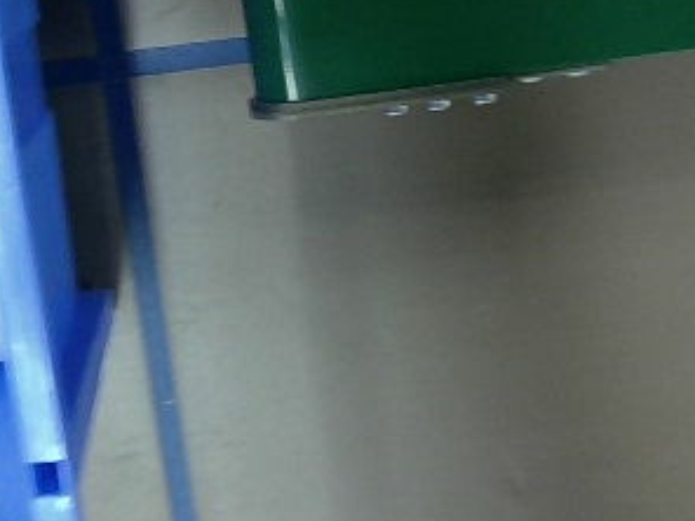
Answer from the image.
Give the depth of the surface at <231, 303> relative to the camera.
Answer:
429 mm
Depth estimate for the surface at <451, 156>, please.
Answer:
421 mm
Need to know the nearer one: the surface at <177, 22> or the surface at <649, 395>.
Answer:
the surface at <177, 22>
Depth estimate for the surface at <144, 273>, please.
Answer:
420 mm
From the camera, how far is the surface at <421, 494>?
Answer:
464 mm
